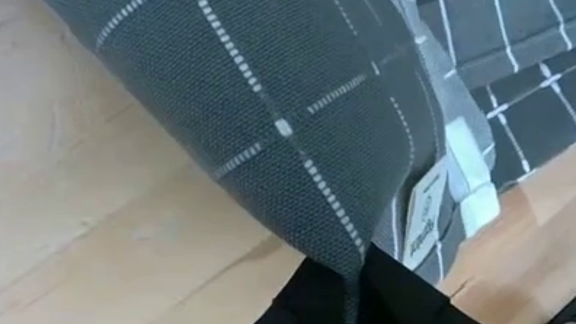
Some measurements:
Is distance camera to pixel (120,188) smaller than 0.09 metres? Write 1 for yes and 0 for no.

0

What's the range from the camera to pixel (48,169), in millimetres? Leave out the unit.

168

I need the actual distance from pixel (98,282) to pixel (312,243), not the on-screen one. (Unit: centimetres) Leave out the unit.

11.7

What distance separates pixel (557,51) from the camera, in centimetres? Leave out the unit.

23.5

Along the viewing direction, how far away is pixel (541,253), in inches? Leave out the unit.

10.2

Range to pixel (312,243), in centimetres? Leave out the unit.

9.6

